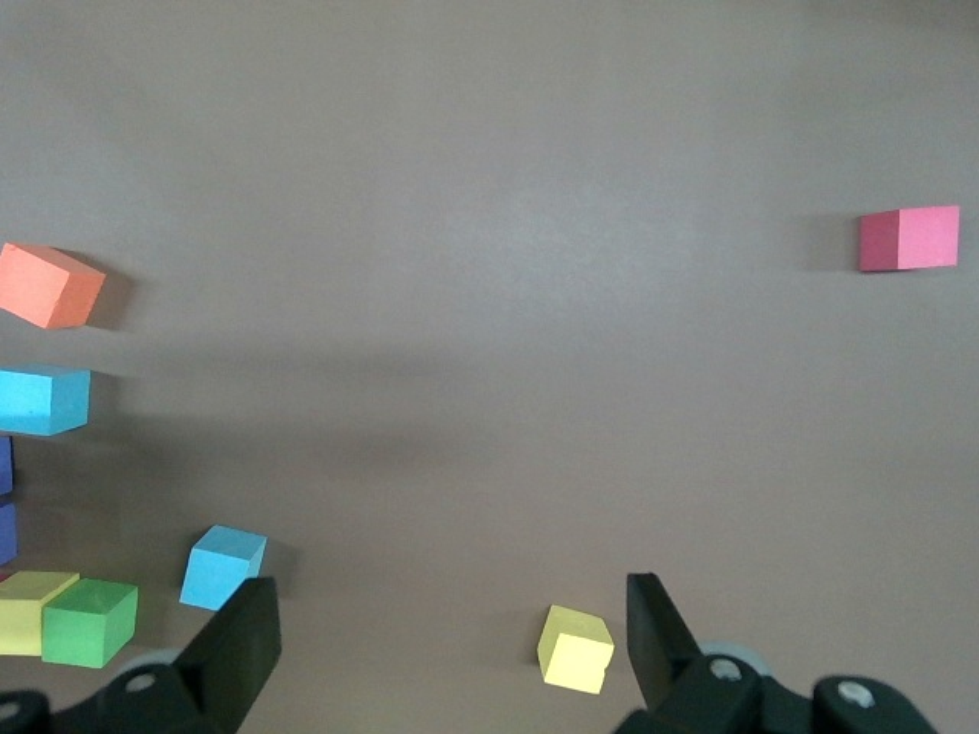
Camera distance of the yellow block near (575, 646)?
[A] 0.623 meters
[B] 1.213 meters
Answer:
A
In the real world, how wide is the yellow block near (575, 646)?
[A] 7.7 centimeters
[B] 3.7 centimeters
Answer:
A
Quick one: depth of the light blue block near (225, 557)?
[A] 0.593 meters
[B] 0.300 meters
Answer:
A
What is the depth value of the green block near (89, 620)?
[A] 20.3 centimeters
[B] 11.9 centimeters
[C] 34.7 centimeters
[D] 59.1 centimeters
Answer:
D
